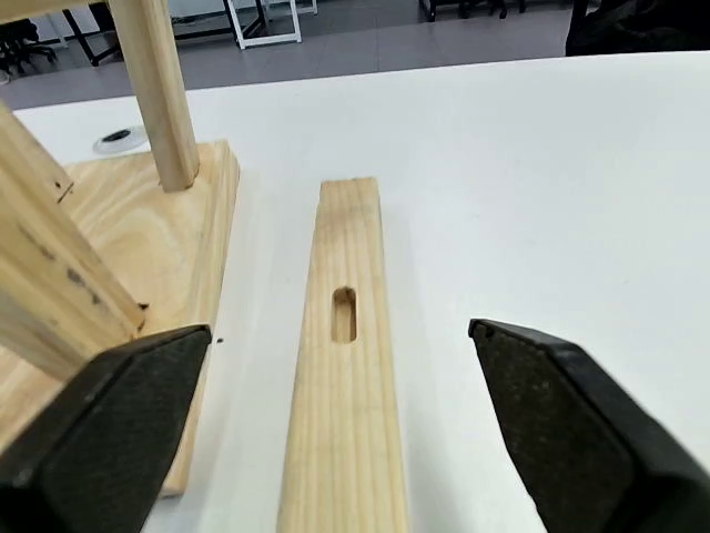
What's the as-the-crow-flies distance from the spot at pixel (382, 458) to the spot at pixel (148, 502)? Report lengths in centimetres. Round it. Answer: about 6 centimetres
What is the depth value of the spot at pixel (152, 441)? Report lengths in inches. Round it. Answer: about 3 inches
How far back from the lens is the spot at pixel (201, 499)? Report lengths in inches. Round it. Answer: about 5 inches
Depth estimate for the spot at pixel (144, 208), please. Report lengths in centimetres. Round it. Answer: about 21 centimetres
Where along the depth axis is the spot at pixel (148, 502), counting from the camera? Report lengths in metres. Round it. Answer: about 0.07 metres
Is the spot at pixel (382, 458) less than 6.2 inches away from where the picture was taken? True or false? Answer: true
